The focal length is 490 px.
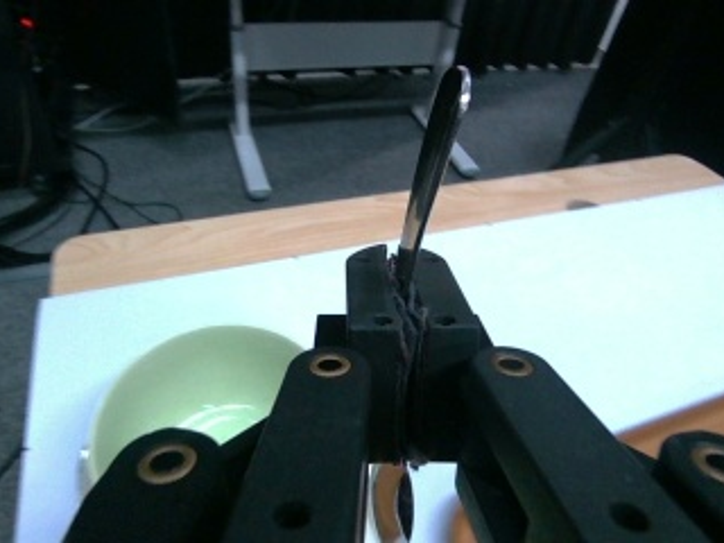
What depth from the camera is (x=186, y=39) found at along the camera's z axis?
5.284 feet

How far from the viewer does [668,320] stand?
421 mm

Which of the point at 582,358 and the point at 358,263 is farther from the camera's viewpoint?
the point at 582,358

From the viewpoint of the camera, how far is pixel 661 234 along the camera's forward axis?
0.51m

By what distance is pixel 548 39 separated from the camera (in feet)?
7.85

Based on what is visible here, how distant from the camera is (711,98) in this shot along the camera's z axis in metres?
1.26

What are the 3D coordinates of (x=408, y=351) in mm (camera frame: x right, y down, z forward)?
(8, 14, 83)

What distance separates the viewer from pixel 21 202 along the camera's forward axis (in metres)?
1.26

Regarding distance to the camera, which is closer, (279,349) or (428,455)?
(428,455)

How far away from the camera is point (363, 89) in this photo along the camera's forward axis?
2043mm

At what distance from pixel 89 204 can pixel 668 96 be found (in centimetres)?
162.9

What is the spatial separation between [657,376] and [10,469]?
97.6cm

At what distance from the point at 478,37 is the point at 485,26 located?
52mm

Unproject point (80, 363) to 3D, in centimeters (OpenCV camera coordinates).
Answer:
(-18.9, 6.1, 32.0)

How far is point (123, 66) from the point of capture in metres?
1.43

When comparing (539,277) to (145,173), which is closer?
(539,277)

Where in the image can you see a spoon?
(433, 154)

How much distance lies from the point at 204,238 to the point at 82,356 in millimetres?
161
